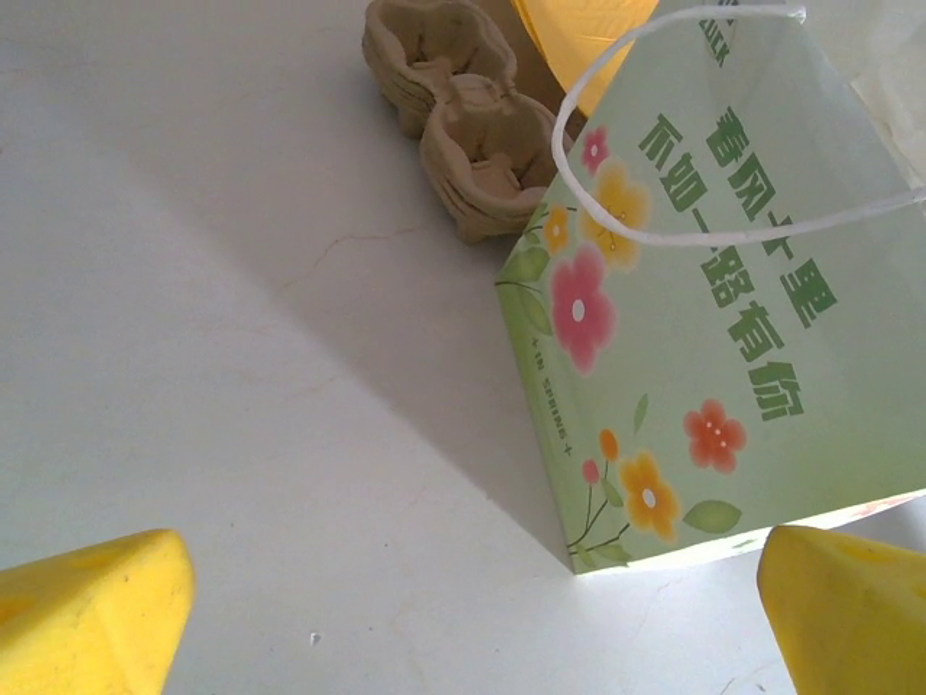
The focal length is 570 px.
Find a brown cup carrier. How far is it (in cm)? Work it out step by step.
Location: (442, 64)
Edges: (410, 137), (513, 80)
Apparent size = sqrt((513 - 410)^2 + (137 - 80)^2) = 118 px
Physical size: about 9.0 cm
Depth = focal length * physical size / apparent size = 570 * 9.0 / 118 = 43.5 cm
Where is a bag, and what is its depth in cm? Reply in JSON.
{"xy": [725, 382], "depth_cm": 22.0}
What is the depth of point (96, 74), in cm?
39.7
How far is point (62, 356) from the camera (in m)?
0.307
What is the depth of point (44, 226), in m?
0.337
